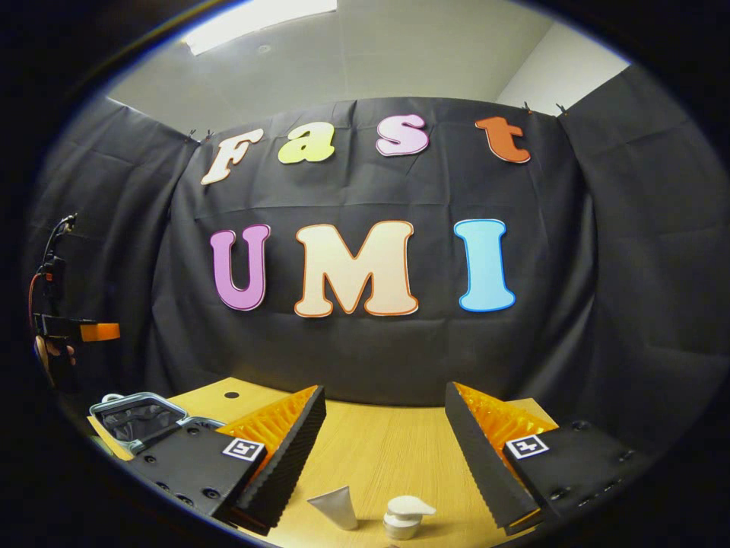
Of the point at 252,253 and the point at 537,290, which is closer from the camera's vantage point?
the point at 537,290

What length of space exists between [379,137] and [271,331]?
2.808 feet

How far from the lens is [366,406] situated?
665 mm

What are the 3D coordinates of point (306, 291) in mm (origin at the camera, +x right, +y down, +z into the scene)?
(-177, 57, 713)

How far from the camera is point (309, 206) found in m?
0.758

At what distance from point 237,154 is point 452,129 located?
922 millimetres

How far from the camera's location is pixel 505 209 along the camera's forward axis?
2.140ft

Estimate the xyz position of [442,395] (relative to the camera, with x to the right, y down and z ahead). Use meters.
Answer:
(0.226, 0.418, 0.627)

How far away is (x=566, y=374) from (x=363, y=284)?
0.788 m

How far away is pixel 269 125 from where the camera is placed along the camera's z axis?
2.901 feet

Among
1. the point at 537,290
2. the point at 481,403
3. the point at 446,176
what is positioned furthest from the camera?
the point at 446,176

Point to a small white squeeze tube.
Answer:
(334, 508)

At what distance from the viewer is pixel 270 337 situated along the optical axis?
2.375 ft

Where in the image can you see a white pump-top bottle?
(405, 517)

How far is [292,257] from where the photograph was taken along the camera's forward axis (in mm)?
737

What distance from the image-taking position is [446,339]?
0.633 meters

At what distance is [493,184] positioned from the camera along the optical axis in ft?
2.205

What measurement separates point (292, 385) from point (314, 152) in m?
0.940

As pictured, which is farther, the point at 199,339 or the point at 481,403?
the point at 199,339
